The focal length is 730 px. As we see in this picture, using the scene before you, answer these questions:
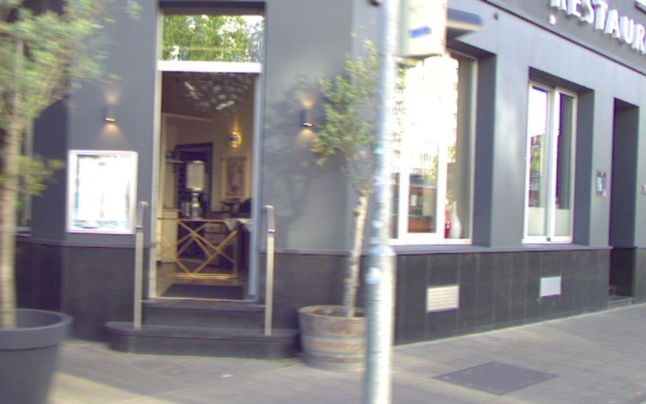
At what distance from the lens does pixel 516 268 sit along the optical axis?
10050 mm

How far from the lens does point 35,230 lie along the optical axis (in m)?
7.32

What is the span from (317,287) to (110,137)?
2.47 meters

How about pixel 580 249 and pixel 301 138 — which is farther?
pixel 580 249

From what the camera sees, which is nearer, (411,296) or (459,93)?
(411,296)

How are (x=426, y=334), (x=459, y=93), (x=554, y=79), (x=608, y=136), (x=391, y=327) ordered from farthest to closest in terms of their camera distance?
(x=608, y=136) → (x=554, y=79) → (x=459, y=93) → (x=426, y=334) → (x=391, y=327)

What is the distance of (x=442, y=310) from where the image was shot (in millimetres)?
8662

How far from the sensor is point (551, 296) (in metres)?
11.0

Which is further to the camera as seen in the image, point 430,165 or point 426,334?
point 430,165

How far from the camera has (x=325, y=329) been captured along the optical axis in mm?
6580

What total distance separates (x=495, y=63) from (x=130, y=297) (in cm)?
551

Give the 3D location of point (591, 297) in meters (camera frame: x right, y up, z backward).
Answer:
(3.93, -1.39, -11.96)

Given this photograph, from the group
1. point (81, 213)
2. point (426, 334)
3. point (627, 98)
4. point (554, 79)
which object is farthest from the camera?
point (627, 98)

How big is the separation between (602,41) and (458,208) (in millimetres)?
4342

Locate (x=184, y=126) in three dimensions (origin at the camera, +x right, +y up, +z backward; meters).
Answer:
(-2.61, 1.37, -13.52)

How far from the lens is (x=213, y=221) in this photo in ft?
40.5

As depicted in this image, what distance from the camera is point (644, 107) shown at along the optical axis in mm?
14107

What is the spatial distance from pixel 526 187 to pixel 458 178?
5.14ft

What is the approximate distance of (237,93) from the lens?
9714 millimetres

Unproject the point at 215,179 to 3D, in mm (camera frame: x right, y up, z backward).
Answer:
(-1924, 386, -12974)

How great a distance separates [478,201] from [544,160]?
2.41m

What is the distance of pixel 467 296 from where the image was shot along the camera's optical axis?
30.1 ft

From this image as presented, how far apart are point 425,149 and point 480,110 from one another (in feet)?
3.12
